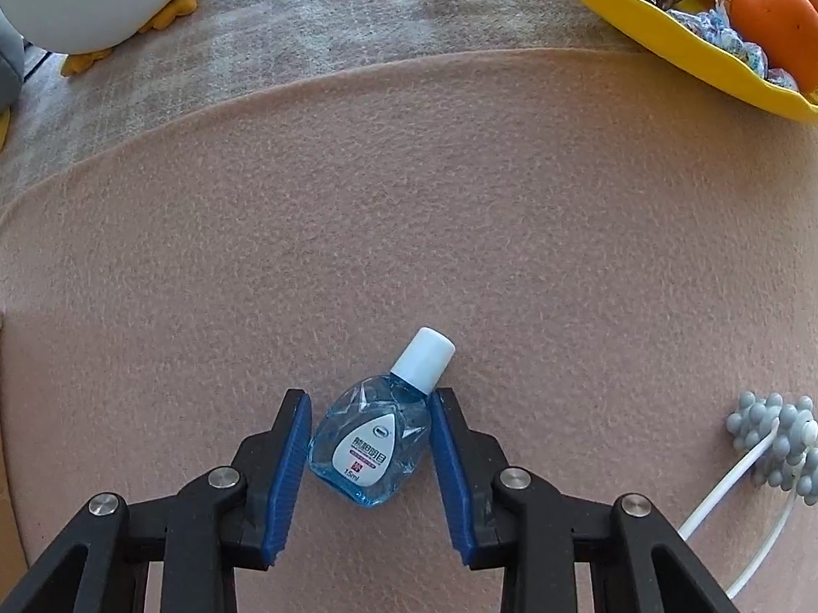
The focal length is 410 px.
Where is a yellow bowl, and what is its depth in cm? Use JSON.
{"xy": [637, 21], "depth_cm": 10.2}
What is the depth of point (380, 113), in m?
0.148
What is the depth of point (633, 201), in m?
0.129
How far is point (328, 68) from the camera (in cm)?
15.7
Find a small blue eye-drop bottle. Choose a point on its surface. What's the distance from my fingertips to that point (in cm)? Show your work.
Where the fingertips would meet: pixel (371, 408), depth ~ 12.9 cm
Small blue eye-drop bottle: pixel (371, 437), depth ~ 10.7 cm
Forward = object depth - fingertip depth = 10.7 - 12.9 = -2.2 cm
Right of the fingertips ~ 0.0 cm
Down from the fingertips ~ 0.2 cm
Distance = sqrt(forward**2 + right**2 + down**2) = sqrt((-2.2)**2 + 0.0**2 + 0.2**2) = 2.2 cm
